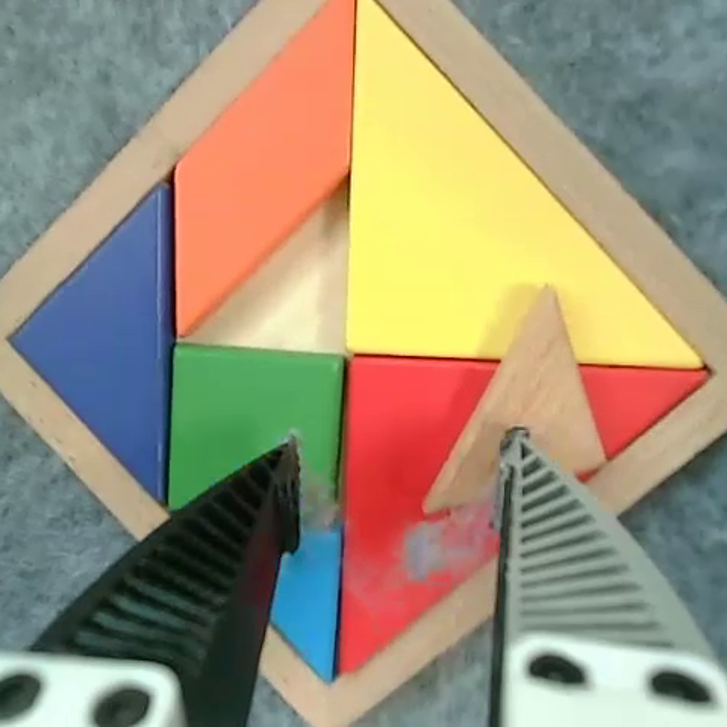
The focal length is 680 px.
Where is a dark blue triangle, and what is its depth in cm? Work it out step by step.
Pixel: (99, 336)
Endpoints: (12, 336), (170, 344)
Apparent span = sqrt((170 - 12)^2 + (344 - 336)^2) = 158 px
Physical span ≈ 3.5 cm
Distance from the camera = focal length * physical span / apparent span = 680 * 3.5 / 158 = 15.1 cm
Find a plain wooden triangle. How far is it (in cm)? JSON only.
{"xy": [533, 393], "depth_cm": 13.0}
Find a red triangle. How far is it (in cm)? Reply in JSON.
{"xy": [409, 405], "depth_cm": 13.6}
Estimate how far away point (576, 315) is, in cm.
13.1
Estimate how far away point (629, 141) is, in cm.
13.4
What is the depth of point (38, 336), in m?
0.147
